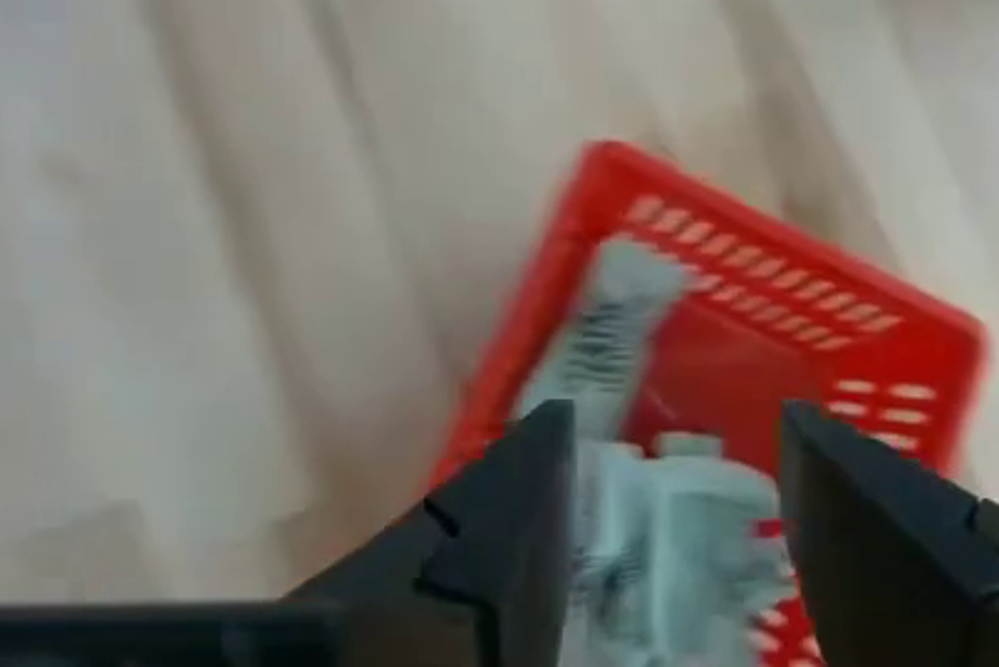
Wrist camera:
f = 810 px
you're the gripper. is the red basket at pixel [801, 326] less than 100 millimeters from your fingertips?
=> no
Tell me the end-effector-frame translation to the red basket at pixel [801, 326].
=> right by 41 millimeters / down by 31 millimeters / forward by 120 millimeters
